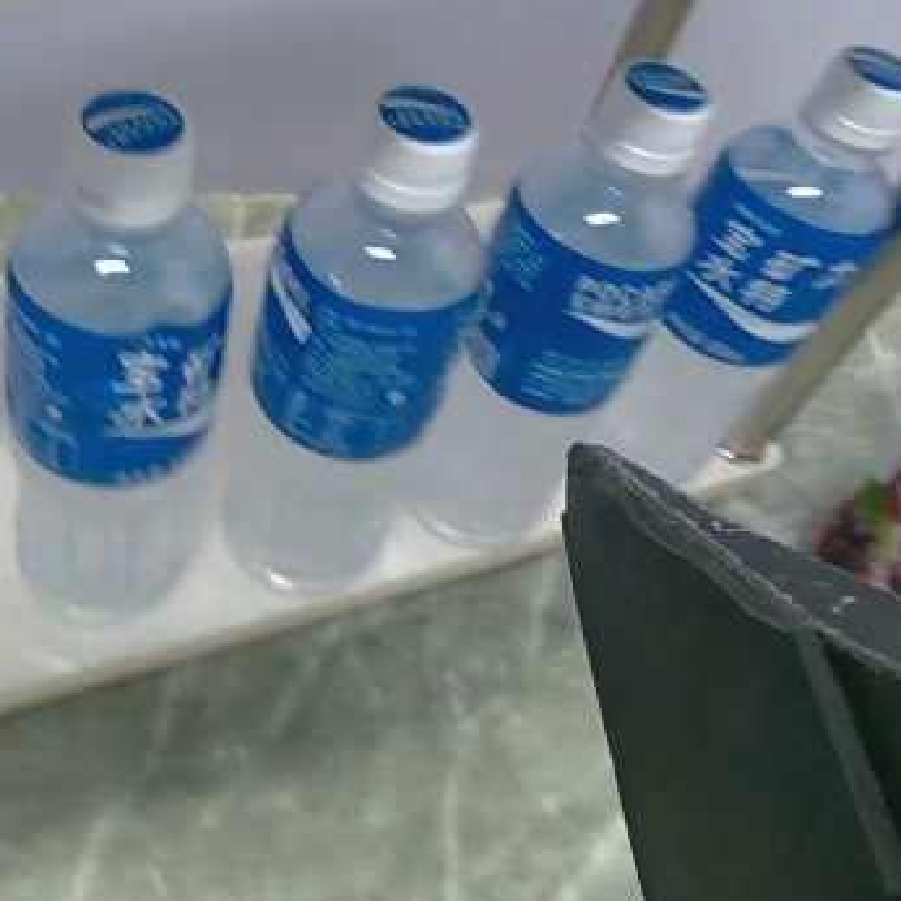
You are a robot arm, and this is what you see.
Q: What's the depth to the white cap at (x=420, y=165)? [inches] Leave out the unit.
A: 10.2
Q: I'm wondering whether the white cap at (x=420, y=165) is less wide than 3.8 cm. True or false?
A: True.
